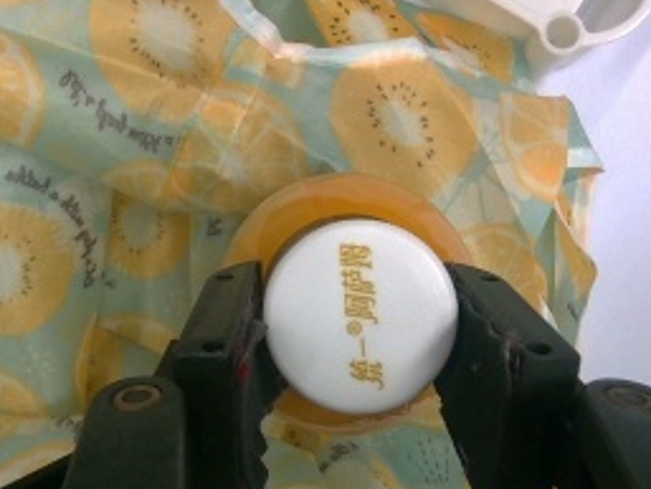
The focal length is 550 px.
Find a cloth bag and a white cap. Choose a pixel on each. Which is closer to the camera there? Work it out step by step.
Cloth bag: at (41, 138), depth ≈ 16.5 cm
White cap: at (358, 295), depth ≈ 9.2 cm
Depths: 9.2 < 16.5
Closer: white cap
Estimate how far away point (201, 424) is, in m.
0.078
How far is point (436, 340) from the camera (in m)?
0.092
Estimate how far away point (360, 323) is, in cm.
9.2
